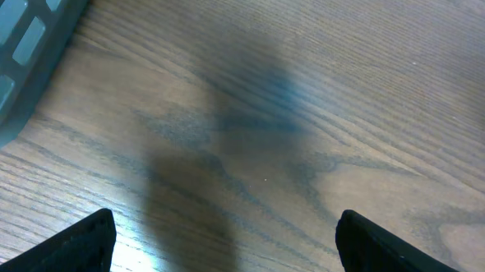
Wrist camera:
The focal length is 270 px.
Seen from the wrist camera, the grey plastic basket located at (18, 15) is offset from the fingertips by 0.101 metres left.
For the fingertips to be even with the grey plastic basket located at (18, 15), the arm must advance 0.072 metres.
In the gripper's own frame, the grey plastic basket located at (18, 15)'s up/down displacement from the approach line is 0.066 metres up.
